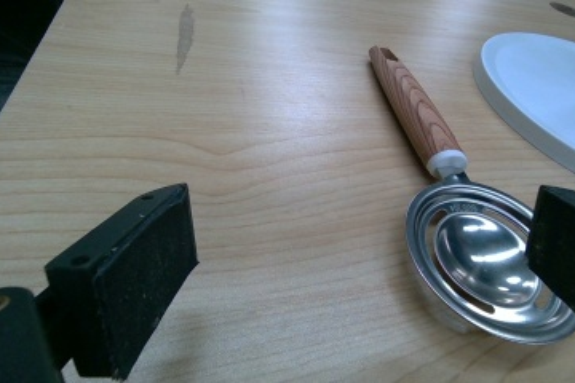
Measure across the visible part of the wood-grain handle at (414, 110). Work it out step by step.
True span ≈ 1.8 cm
Edges: (400, 120), (429, 101)
Apparent span = √((429 − 400)² + (120 − 101)²) = 35 px
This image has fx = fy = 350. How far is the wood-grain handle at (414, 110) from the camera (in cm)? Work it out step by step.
Depth = focal length × true span / apparent span = 350 × 1.8 / 35 = 18.0 cm
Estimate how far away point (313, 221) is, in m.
0.15
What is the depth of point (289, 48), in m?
0.24
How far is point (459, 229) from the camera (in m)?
0.14
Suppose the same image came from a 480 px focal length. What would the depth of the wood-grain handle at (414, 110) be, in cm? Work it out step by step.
Depth = focal length × true span / apparent span = 480 × 1.8 / 35 = 24.7 cm
